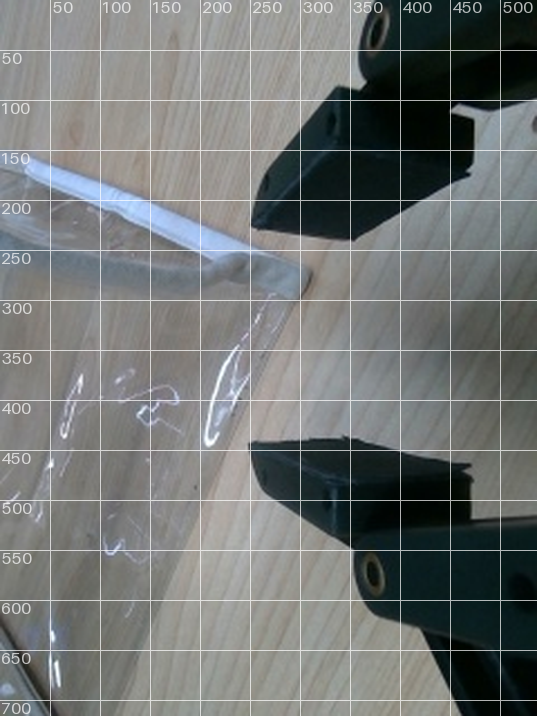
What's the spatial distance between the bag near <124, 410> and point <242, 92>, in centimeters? 13.5 cm
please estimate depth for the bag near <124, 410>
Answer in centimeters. 21.2 cm
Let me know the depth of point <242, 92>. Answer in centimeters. 18.3 cm
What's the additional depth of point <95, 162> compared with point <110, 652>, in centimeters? 3.2 cm
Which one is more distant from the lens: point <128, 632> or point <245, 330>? Point <128, 632>
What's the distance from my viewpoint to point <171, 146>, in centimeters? 20.6 cm
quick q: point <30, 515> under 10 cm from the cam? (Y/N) N
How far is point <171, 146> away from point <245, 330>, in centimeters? 8.9 cm
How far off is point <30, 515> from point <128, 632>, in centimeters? 9.2 cm
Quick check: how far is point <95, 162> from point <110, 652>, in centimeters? 22.7 cm
